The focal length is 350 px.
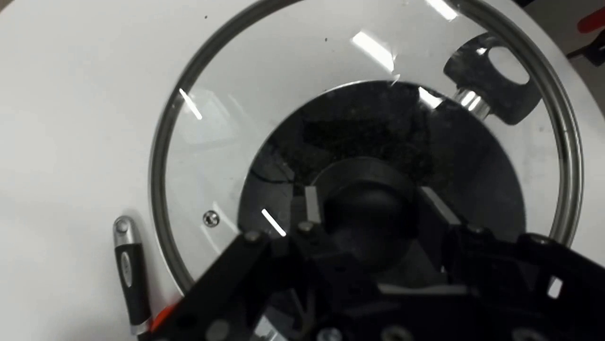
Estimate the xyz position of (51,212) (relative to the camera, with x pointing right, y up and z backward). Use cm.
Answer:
(-29.6, -4.9, -40.9)

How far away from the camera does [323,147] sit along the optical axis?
0.671 ft

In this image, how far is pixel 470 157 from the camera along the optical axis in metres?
0.202

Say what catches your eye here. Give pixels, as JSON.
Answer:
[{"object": "glass lid", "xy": [198, 157]}]

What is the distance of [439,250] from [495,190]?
0.300 ft

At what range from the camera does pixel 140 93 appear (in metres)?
0.404

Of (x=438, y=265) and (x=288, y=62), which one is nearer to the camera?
(x=438, y=265)

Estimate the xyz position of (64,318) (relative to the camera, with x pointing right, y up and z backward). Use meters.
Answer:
(-0.283, -0.175, -0.411)

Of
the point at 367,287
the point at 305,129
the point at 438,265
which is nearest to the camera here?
the point at 367,287

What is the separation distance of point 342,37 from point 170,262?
0.310m

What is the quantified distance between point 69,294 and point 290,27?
40.8 cm

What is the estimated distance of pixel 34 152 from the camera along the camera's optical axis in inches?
16.06

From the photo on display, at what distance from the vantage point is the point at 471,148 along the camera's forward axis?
0.661ft

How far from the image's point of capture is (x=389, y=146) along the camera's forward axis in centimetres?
20.2

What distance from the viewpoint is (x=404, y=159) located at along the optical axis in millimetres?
202

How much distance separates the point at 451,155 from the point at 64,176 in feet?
1.381

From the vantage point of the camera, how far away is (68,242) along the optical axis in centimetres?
40.9

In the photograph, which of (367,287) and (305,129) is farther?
(305,129)
